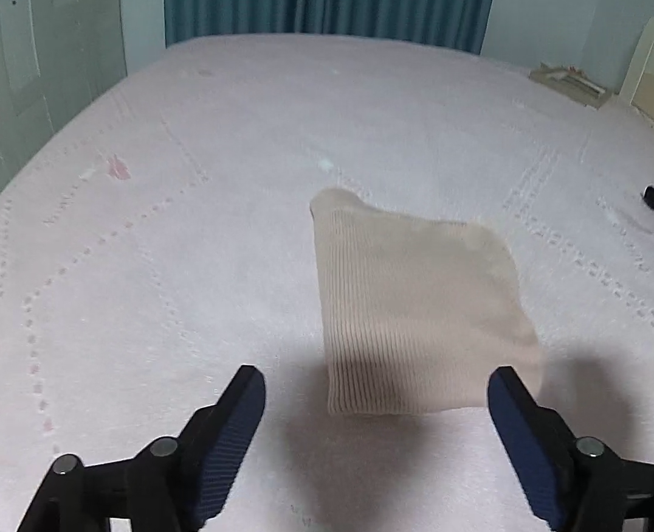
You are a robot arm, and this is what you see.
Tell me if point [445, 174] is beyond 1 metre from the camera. Nope.
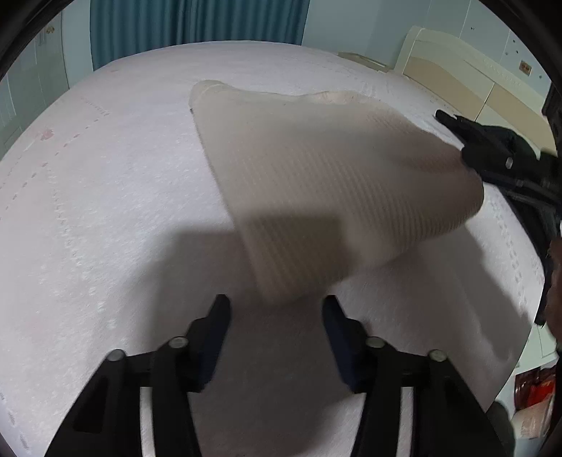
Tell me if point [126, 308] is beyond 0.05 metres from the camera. Yep.
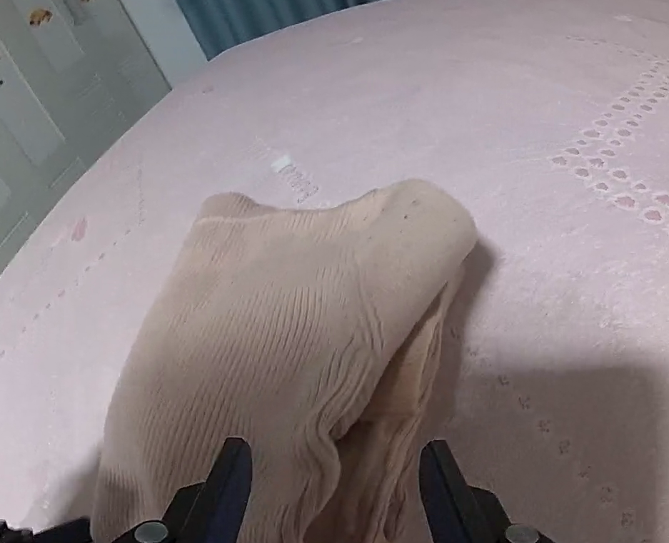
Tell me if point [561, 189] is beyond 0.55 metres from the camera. Nope.
